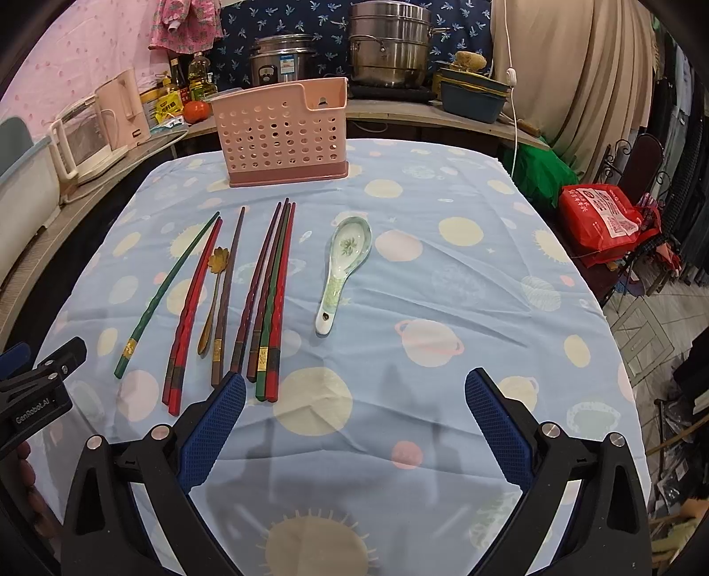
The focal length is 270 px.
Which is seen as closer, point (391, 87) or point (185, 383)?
point (185, 383)

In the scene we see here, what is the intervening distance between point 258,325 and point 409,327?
0.118m

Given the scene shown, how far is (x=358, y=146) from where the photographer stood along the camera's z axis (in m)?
0.460

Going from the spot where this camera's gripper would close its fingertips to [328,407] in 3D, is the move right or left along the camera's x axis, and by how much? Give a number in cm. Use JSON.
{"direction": "left", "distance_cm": 1.9}

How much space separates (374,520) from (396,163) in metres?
0.453

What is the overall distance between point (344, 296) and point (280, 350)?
0.228 ft

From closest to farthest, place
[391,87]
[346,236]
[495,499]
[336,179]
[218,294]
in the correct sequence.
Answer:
[495,499]
[218,294]
[346,236]
[336,179]
[391,87]

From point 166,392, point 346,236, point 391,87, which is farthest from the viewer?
point 391,87

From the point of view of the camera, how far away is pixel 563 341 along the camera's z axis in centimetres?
19.4

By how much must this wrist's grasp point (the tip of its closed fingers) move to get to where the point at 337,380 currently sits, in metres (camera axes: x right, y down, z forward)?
(-0.014, 0.019, 0.051)

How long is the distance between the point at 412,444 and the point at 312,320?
0.387 feet

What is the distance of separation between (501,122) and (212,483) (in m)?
1.067

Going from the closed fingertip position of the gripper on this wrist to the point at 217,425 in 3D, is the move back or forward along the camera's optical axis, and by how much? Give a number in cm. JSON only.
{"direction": "back", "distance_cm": 4.7}

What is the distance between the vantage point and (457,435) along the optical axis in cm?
15.3

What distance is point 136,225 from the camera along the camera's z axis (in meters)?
0.324

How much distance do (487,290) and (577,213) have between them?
2.606 ft

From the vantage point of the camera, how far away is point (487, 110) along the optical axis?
1.904ft

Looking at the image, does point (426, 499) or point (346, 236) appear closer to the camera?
point (426, 499)

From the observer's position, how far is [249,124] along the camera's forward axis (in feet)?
0.966

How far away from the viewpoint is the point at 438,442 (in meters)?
0.151

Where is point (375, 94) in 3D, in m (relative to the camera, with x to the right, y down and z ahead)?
(0.059, -0.634, 0.684)

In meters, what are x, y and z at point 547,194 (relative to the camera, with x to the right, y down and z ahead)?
(0.661, -0.358, 0.730)

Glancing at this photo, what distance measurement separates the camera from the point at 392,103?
2.202 feet

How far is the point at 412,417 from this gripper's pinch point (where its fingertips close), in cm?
6.3

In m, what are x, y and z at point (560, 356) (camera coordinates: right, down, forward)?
(0.176, 0.050, 0.185)

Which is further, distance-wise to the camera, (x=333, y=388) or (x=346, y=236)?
(x=346, y=236)

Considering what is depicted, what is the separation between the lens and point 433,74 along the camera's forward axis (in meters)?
0.747
